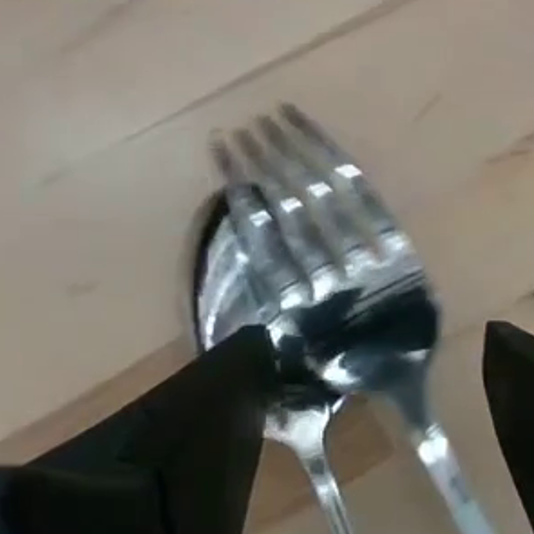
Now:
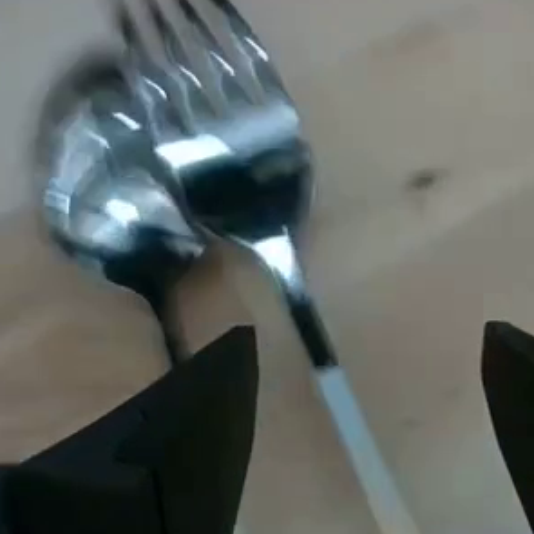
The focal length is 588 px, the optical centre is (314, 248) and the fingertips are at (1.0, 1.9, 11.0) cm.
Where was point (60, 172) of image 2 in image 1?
[207, 290]
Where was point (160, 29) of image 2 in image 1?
[259, 168]
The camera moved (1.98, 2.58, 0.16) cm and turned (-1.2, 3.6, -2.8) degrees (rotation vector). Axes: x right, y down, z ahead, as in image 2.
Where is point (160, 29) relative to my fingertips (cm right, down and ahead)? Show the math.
Same point in image 1: (259, 168)
Lens distortion: small
Corrected for the turn = (259, 168) rotated by (1.2, -3.6, 2.8) degrees = (226, 151)
Shift in y = 151 − 29 = 122 px
Pixels from centre = 151 − 248 = -97 px
Depth = (focal length × move down − pixels from centre × move ahead) / shift = (588 × 2.58 − (-97) × 0.16) / 122 = (1517.04 − (-15.52)) / 122 = 1532.56 / 122 = 12.6 cm
Right of the camera = (x − centre x) × depth / focal length = (160 − 314) × 12.6 / 588 = -3.3 cm
Down from the camera = (y − centre y) × depth / focal length = (29 − 248) × 12.6 / 588 = -4.7 cm
Offset = (right, down, depth) − fingertips = (-3.3, -4.7, 12.6) − (1.0, 1.9, 11.0) = (-4.3, -6.6, 1.6) cm
Between the fingers? no
